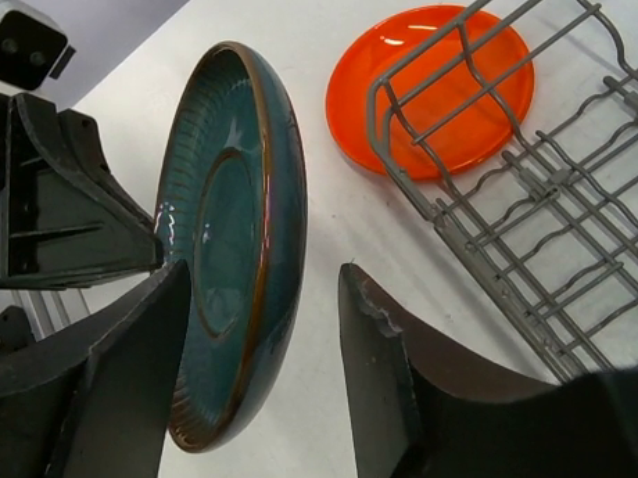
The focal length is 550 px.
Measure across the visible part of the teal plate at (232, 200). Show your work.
True size ≈ 12.1 cm
Opposite edges: (231, 43), (231, 437)
Apparent size = 437 - 43 = 394 px
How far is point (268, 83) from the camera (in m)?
0.152
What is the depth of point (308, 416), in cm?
38.0
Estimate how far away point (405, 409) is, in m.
0.068
